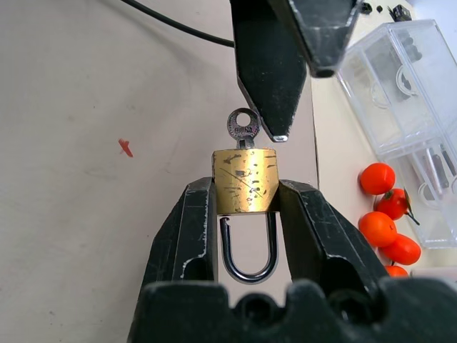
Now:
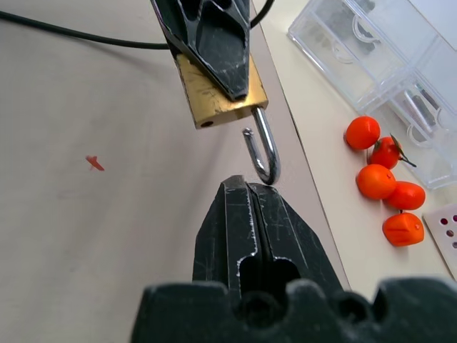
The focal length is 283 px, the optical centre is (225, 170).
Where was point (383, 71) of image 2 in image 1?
[413, 124]
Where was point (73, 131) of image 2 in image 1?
[113, 112]
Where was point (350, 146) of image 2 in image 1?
[362, 189]
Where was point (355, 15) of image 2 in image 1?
[401, 64]
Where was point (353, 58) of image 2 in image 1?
[387, 104]
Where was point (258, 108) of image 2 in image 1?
moved
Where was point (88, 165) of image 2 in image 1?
[119, 148]
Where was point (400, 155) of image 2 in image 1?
[407, 210]
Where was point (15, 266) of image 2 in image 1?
[32, 230]
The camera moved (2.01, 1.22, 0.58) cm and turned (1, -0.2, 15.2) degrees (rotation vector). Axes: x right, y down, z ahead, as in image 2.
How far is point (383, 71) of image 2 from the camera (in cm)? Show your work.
In image 1: (413, 124)
Lens distortion: small
Without the rotation = (413, 124) rotated by (-1, 0.2, -15.2) degrees = (396, 81)
Shift in x = 396 − 383 = 13 px
Pixels from centre = 396 − 225 = 171 px
Depth = (focal length × move right − pixels from centre × move ahead) ÷ shift = (283 × 2.01 − 171 × 0.58) ÷ 13 = (568.83 − 99.18) ÷ 13 = 469.65 ÷ 13 = 36.1 cm
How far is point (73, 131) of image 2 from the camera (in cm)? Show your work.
In image 1: (113, 112)
Lens distortion: small
Without the rotation = (113, 112) rotated by (-1, 0.2, -15.2) degrees = (104, 148)
Shift in x = 104 − 73 = 31 px
Pixels from centre = 104 − 225 = -121 px
Depth = (focal length × move right − pixels from centre × move ahead) ÷ shift = (283 × 2.01 − (-121) × 0.58) ÷ 31 = (568.83 − (-70.18)) ÷ 31 = 639.01 ÷ 31 = 20.6 cm
